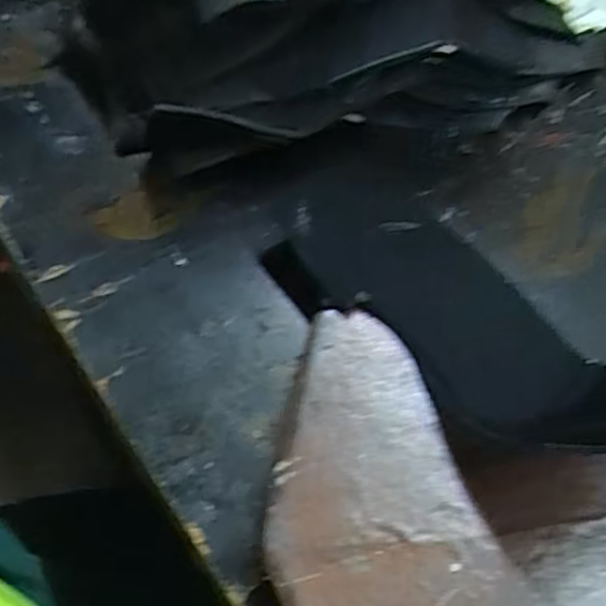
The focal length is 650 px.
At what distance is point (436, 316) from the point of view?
341 millimetres

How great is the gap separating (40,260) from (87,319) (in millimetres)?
51

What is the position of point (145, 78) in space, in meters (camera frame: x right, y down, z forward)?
(-0.107, -0.153, 0.453)

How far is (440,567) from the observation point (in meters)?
0.28

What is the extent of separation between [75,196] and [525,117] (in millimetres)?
313

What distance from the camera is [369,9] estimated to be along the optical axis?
0.38 m

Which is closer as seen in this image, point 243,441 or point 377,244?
point 243,441

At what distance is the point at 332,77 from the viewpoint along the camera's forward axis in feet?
1.31

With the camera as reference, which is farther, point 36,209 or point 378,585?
point 36,209

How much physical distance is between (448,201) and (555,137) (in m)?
0.11

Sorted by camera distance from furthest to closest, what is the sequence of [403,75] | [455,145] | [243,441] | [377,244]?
[455,145]
[403,75]
[377,244]
[243,441]

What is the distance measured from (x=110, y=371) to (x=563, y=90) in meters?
0.37

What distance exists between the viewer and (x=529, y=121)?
460 mm

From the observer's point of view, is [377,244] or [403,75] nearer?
[377,244]

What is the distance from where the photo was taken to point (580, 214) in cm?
41.8

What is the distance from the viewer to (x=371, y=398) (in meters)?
0.33

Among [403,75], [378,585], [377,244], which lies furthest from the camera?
[403,75]

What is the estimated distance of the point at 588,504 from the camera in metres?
0.29

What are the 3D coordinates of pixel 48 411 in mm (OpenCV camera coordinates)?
(-454, 195, 1199)

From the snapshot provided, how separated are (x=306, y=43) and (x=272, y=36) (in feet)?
0.07

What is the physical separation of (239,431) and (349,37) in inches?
9.40

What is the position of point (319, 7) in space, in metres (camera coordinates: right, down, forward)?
(0.010, -0.172, 0.379)

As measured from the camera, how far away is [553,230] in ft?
1.35
